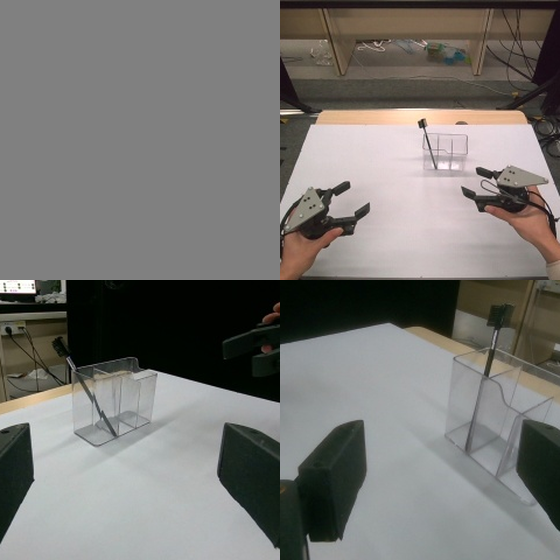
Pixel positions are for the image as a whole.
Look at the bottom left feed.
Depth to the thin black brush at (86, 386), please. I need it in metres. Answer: 0.329 m.
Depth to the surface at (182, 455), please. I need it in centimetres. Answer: 36.8 cm.
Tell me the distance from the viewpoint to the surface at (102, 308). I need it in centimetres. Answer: 139.5 cm.
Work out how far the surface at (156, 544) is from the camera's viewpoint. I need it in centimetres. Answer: 23.3 cm.
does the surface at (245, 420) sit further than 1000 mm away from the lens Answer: No.
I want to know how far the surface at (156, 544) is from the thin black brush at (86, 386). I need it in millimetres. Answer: 202 mm.
